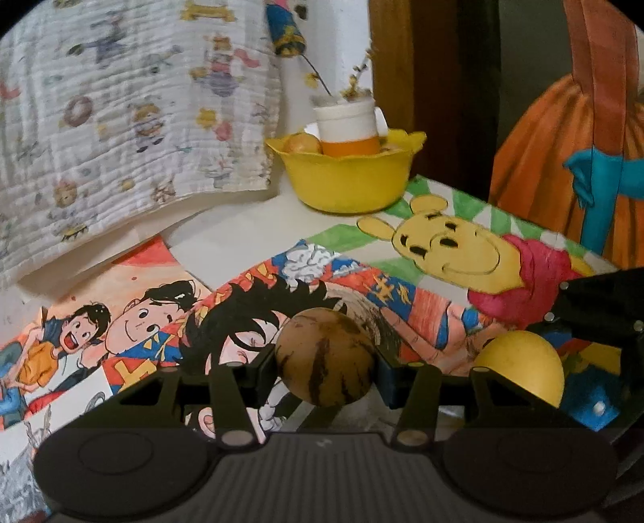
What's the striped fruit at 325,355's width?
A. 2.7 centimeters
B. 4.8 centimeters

B. 4.8 centimeters

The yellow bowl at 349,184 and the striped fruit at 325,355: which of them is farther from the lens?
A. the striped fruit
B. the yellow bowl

B. the yellow bowl

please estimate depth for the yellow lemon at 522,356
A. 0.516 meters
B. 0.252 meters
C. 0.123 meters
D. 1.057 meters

C. 0.123 meters

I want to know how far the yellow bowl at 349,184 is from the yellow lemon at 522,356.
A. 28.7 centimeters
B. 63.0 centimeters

A. 28.7 centimeters

